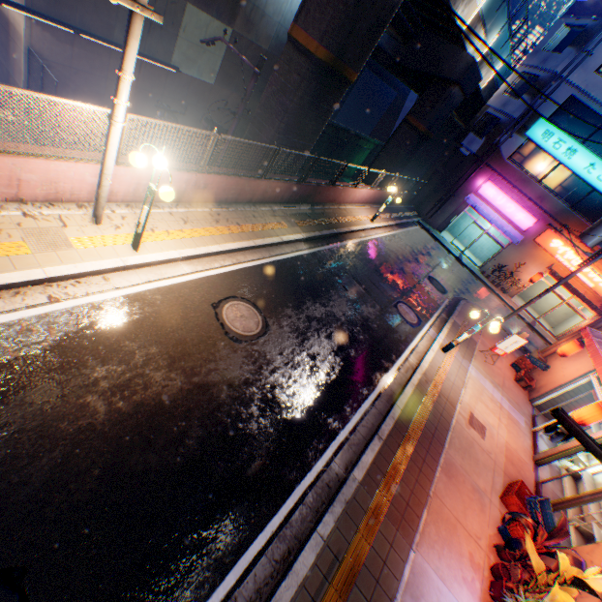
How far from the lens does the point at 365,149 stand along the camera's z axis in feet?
143

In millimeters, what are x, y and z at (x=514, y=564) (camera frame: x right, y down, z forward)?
(4606, 5690, 6735)

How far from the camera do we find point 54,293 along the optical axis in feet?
18.3

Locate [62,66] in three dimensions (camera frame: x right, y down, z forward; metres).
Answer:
(-10.63, -10.46, 13.71)

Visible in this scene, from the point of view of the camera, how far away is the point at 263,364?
7136mm

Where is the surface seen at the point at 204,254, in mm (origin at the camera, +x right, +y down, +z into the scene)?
(-2571, -1256, 8258)

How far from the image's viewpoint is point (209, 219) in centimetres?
937

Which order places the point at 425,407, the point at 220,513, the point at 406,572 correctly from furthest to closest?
the point at 425,407 → the point at 406,572 → the point at 220,513

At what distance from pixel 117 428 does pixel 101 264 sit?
131 inches

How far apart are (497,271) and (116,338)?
2632 centimetres

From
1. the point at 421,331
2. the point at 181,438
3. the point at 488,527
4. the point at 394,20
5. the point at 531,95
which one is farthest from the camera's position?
the point at 531,95

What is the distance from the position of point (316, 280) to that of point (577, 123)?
22.9 metres

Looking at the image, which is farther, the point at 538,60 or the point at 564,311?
the point at 564,311

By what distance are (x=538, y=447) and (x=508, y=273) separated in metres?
16.6

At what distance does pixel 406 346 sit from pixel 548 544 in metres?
5.99

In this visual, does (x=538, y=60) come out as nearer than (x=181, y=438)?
No

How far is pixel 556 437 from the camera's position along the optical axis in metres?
2.88

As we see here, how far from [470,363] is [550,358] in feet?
18.2

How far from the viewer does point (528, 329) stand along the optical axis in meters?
22.3

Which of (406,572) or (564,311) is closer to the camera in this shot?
(406,572)

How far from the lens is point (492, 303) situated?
70.8 feet

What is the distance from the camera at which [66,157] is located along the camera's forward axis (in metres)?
6.04

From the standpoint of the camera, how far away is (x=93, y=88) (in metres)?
15.1
